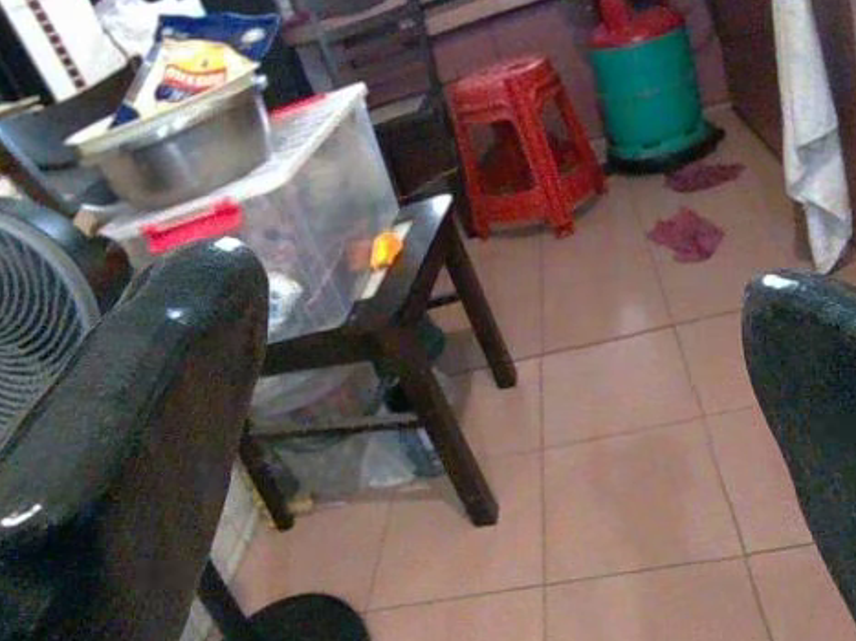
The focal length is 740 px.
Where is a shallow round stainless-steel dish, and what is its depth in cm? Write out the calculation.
Pixel: (167, 160)
Endpoints: (103, 174), (266, 125)
Size in pixels = sqrt((266 - 103)**2 + (174 - 125)**2) = 170 px
Physical size ~ 21.0 cm
Depth = focal length * physical size / size in pixels = 740 * 21.0 / 170 = 91.4 cm
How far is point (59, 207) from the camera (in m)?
1.00
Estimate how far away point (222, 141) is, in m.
0.93
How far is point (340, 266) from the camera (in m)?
1.01
